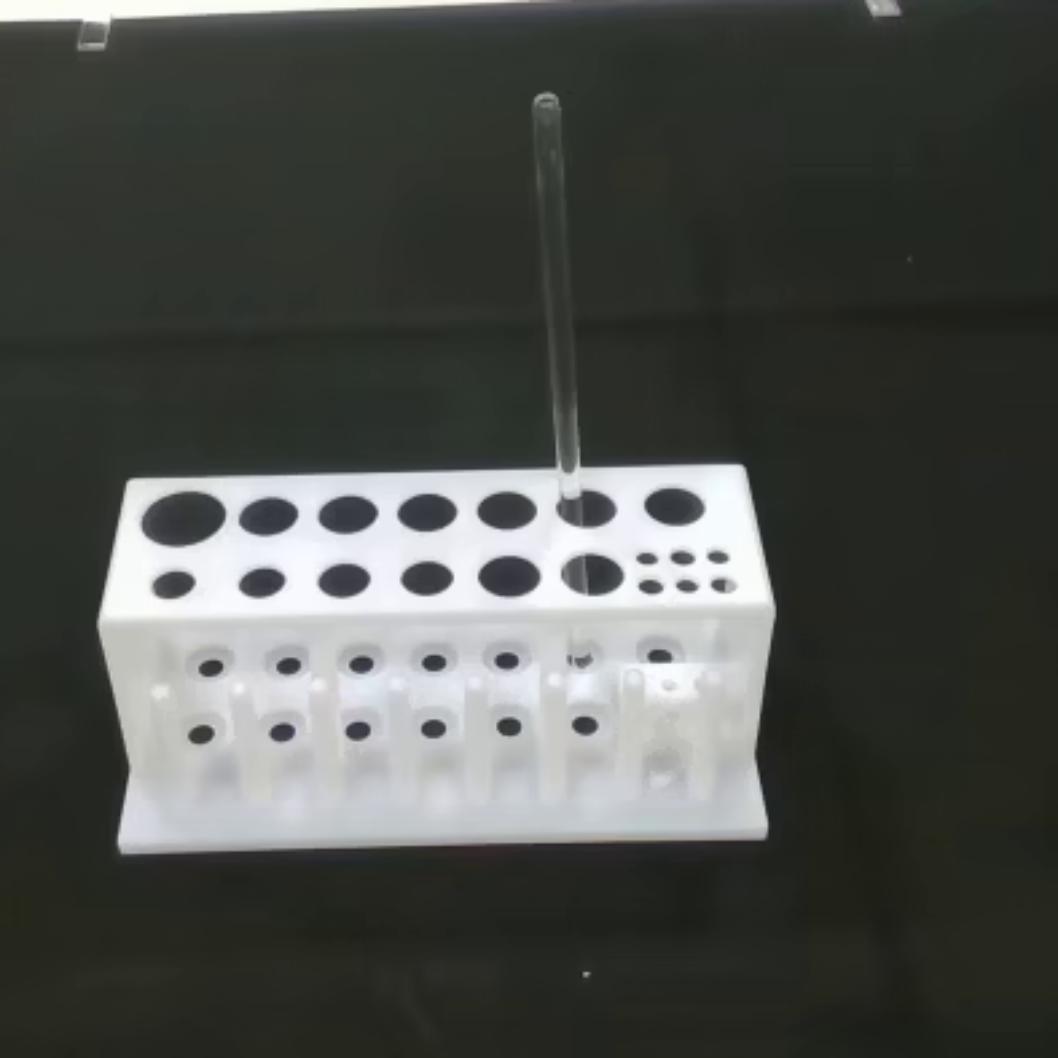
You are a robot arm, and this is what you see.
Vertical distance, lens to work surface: 49.9cm
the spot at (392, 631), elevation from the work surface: 7.8cm
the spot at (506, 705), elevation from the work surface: 3.8cm
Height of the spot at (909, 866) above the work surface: 0.0cm
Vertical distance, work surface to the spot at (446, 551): 8.7cm
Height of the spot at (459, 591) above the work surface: 8.7cm
